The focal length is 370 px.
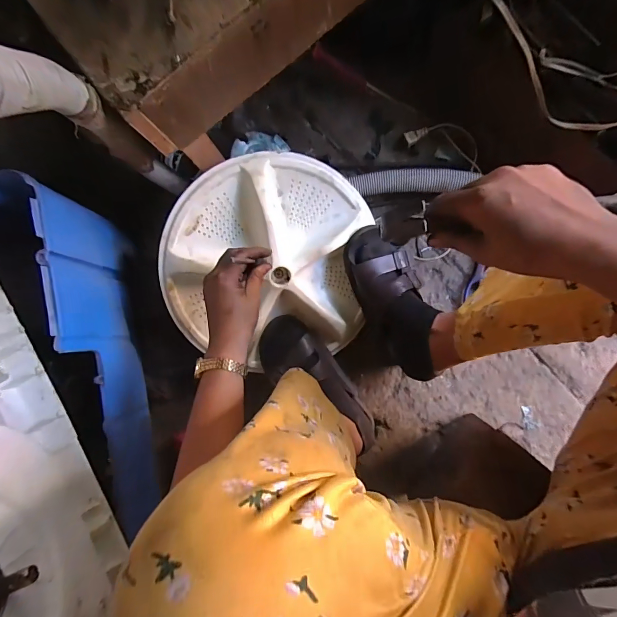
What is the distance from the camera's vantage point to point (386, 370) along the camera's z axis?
0.658 metres

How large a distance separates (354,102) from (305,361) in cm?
45.3

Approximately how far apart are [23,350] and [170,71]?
1.200 feet

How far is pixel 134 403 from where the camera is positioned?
0.592 meters

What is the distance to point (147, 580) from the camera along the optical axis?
16.0 centimetres

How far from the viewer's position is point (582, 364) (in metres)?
0.625

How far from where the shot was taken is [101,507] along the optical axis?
0.438 metres

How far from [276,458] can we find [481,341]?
32.6cm

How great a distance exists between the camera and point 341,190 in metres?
0.570

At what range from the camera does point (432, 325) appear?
523 mm

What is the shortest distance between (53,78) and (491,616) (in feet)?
1.613

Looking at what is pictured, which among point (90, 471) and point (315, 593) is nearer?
point (315, 593)

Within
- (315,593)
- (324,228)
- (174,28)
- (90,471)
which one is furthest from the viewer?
(324,228)

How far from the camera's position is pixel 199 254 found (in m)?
0.557

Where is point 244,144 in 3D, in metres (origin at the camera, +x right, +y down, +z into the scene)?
(-0.107, -0.272, 0.617)

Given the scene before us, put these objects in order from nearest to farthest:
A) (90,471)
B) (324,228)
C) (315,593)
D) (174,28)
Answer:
1. (315,593)
2. (174,28)
3. (90,471)
4. (324,228)

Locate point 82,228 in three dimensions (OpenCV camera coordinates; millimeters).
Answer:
(-333, -117, 544)

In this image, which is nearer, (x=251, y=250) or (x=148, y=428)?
(x=251, y=250)

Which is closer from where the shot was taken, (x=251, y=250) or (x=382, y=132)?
(x=251, y=250)

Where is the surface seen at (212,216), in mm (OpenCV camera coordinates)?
(-142, -136, 548)

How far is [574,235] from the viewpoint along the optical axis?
9.76 inches

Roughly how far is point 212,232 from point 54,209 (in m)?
0.206

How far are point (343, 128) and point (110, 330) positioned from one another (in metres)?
0.516
